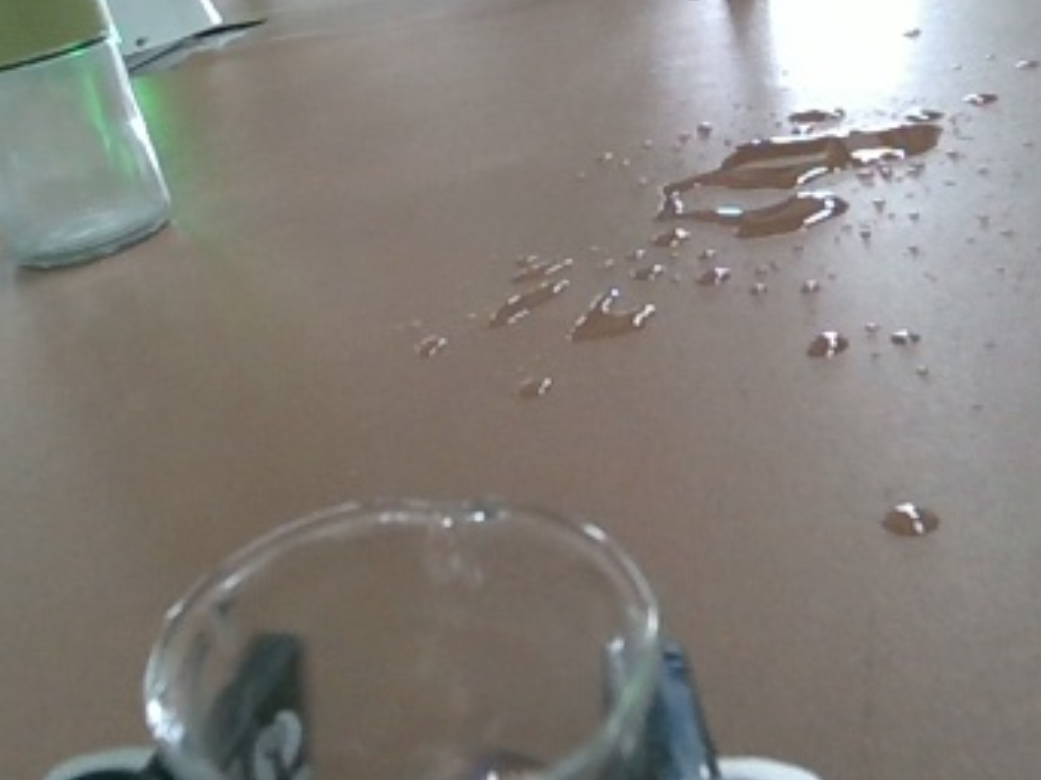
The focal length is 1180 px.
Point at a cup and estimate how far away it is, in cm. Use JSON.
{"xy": [397, 702], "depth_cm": 14.9}
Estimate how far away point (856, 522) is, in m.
0.219
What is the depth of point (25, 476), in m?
0.310
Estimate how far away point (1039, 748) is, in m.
0.163
